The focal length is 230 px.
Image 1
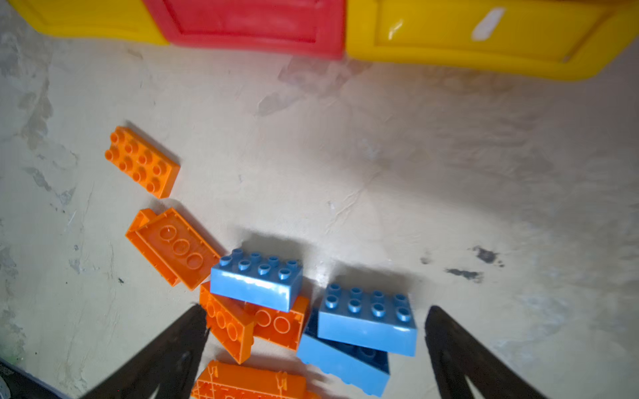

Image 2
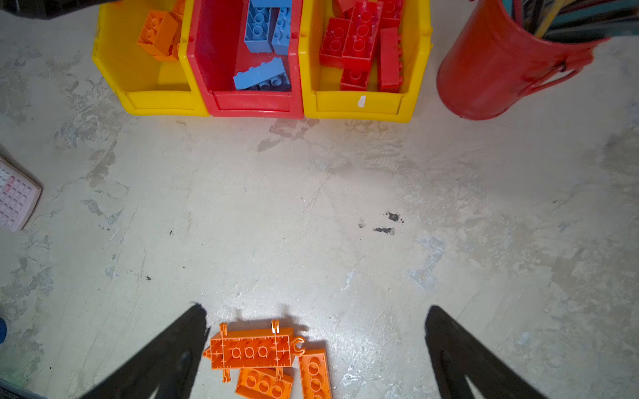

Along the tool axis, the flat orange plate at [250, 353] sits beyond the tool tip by nine centimetres.
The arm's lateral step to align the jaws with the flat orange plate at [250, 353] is seven centimetres to the left.
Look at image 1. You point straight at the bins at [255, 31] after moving three centimetres to the left and eleven centimetres up.
